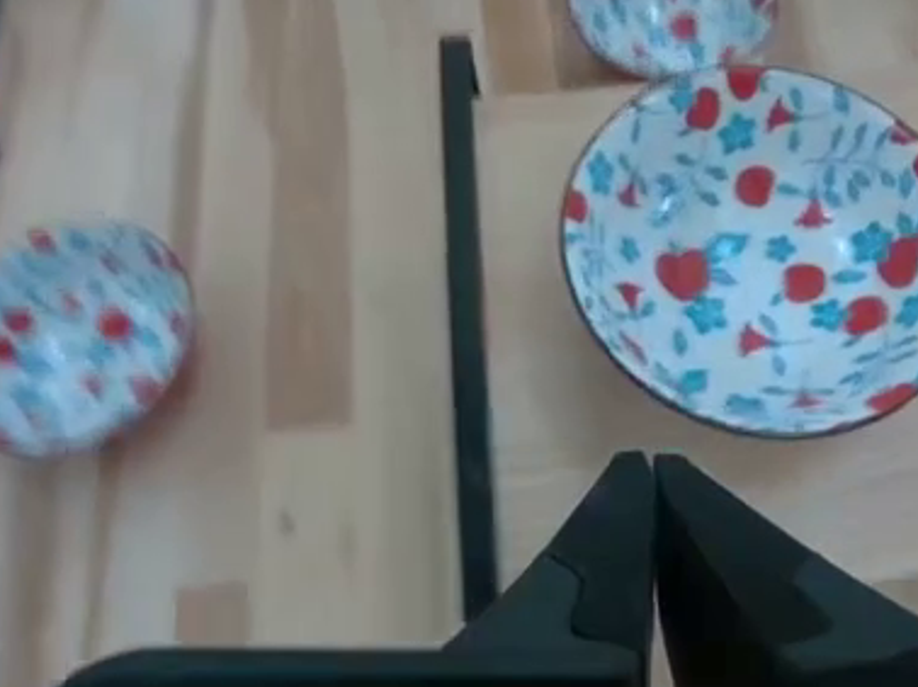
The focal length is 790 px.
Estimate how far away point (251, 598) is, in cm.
38.8
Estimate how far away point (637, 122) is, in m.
0.251
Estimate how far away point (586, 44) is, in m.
0.498
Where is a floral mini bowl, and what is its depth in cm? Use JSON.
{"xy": [768, 239], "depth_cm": 27.8}
